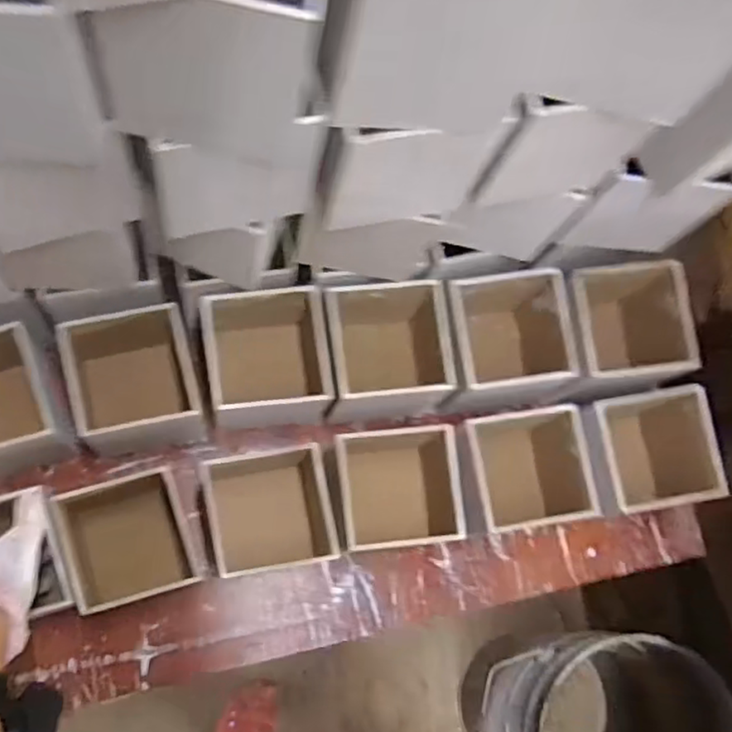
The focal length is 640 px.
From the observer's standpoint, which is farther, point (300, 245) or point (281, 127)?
point (300, 245)

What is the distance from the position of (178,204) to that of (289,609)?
1.375 feet

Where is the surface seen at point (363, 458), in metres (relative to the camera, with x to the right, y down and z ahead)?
(-0.007, 0.111, 0.740)

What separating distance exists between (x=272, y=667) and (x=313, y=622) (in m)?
0.50

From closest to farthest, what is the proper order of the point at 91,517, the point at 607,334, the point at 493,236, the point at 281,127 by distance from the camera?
the point at 281,127 → the point at 91,517 → the point at 493,236 → the point at 607,334

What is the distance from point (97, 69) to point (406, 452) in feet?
1.57

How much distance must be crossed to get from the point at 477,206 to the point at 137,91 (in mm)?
345

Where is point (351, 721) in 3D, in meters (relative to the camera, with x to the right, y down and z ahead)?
(-0.024, 0.654, 1.081)

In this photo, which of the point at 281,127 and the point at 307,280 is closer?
the point at 281,127

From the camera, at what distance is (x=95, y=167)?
1.511 feet

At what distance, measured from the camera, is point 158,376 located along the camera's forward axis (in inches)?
28.05

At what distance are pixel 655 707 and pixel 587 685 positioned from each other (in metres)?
0.13

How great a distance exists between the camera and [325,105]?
0.45m

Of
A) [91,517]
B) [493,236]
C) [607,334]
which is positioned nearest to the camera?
[91,517]

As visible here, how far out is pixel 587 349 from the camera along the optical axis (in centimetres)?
70.5

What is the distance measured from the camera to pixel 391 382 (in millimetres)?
786

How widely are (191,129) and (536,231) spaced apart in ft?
1.18

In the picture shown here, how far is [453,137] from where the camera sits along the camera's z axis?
0.49 m

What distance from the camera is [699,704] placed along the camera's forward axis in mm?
985

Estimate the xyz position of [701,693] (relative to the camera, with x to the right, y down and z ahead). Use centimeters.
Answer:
(50.2, 50.1, 97.4)

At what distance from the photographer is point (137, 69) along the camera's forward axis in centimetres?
38.3

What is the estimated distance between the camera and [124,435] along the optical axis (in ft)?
1.97
